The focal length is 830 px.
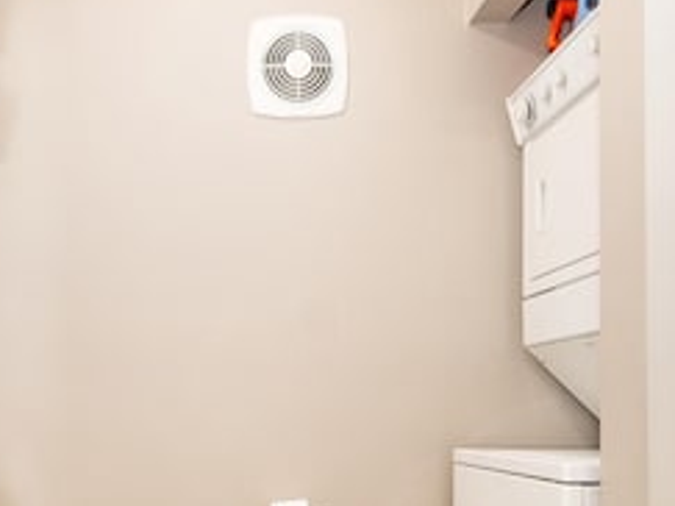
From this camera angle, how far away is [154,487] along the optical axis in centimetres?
239

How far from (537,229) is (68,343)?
1.39 meters

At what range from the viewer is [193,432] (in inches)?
96.1

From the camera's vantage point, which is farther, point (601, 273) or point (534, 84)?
point (534, 84)

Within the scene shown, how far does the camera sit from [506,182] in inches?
106

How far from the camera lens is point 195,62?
263 cm

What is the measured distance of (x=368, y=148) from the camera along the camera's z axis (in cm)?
267

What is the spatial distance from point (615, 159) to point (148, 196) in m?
1.37

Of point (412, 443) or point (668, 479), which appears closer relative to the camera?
point (668, 479)

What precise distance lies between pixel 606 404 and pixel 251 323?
1146 mm

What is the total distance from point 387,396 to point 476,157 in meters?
0.78

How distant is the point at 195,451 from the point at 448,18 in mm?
1543

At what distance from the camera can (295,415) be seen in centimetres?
249

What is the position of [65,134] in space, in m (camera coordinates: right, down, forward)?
(-0.84, -0.36, 2.54)

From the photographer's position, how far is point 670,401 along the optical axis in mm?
1544

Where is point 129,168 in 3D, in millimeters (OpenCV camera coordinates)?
(-644, -253, 2551)

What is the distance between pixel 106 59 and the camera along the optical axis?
2594mm

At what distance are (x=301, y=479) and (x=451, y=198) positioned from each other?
0.97 m

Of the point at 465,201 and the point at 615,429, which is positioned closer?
the point at 615,429

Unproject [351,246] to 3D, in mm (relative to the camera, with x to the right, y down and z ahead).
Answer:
(32, -10, 2607)

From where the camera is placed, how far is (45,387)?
2.40 metres
